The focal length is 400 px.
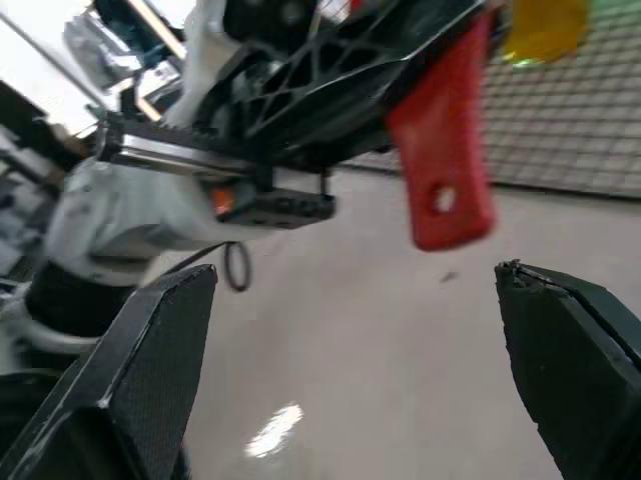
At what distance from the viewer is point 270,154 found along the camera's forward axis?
122 millimetres

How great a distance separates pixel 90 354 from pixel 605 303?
0.09 meters

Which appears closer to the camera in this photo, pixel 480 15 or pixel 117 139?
pixel 480 15

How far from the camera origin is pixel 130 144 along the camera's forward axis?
0.10 meters

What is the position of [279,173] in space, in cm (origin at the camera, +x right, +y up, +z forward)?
(-1.1, 2.1, 12.6)

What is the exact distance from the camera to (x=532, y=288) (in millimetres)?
83

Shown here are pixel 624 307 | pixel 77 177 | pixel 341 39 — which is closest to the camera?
pixel 624 307

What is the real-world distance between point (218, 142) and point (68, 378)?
2.89 inches

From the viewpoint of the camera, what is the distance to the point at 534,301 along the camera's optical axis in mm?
82

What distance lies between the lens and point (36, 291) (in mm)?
241

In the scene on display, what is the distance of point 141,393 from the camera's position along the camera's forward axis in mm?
63

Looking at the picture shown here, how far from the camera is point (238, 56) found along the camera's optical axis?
0.425ft

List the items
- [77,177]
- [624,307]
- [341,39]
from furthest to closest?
[77,177]
[341,39]
[624,307]

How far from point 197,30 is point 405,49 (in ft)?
0.31

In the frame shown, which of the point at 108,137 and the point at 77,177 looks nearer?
the point at 108,137

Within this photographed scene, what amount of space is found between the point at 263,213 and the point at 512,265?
0.07m

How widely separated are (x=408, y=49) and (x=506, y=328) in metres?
0.07

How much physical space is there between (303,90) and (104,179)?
15.0cm

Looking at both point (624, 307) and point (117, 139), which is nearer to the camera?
point (624, 307)

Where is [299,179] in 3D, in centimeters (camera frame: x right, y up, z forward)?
(-0.5, 2.0, 13.1)

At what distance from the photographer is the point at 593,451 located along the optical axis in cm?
6.4

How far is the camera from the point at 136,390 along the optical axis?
0.06m

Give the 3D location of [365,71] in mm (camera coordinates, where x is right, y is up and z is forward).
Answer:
(11, 37, 86)
